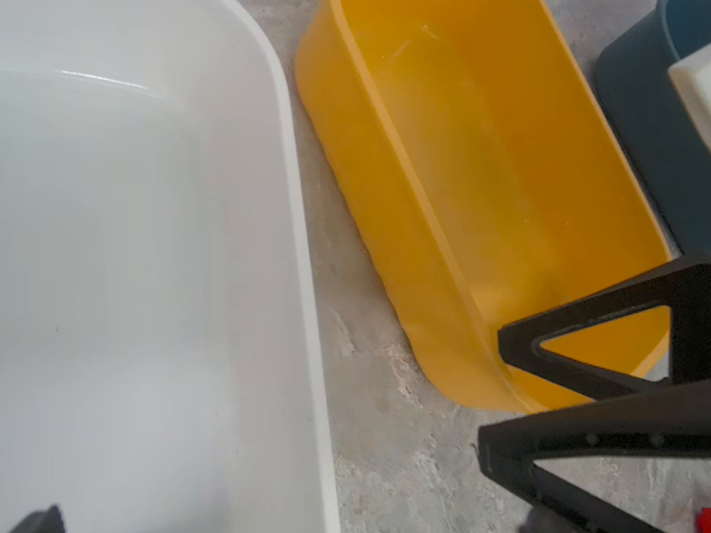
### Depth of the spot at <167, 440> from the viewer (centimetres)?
The spot at <167, 440> sits about 20.5 cm away.

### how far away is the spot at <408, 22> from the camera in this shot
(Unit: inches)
That's 13.6 in.

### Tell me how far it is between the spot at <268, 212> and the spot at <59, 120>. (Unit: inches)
roughly 4.0 in

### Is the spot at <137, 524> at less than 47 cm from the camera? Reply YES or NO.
YES.

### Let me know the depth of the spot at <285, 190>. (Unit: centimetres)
It's about 19.2 cm away.

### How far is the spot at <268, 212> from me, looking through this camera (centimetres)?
20.1 cm.

